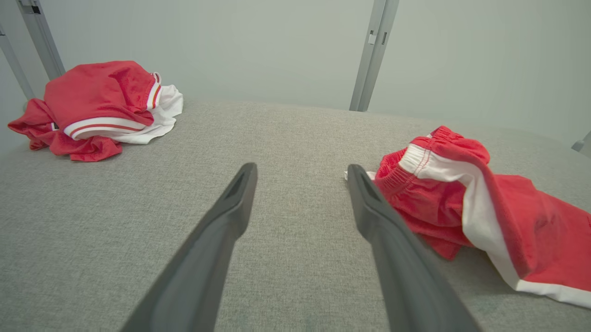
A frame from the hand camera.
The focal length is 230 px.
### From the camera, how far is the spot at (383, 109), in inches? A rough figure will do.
32 inches.

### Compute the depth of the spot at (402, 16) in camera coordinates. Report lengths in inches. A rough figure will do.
26 inches.

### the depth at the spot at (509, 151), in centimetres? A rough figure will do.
39 centimetres.

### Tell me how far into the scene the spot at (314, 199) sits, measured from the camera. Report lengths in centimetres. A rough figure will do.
24 centimetres.

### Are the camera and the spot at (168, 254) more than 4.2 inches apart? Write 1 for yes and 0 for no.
1

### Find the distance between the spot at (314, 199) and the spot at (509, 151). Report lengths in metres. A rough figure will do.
0.39 metres.

